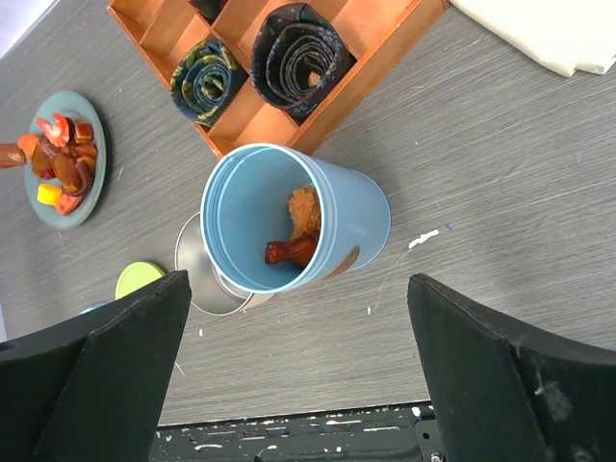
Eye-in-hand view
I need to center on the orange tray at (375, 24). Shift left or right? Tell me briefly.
To grasp the orange tray at (375, 24), the jaws have to slide right.

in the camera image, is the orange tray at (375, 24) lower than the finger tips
No.

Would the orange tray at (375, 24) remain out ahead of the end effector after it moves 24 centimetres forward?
yes

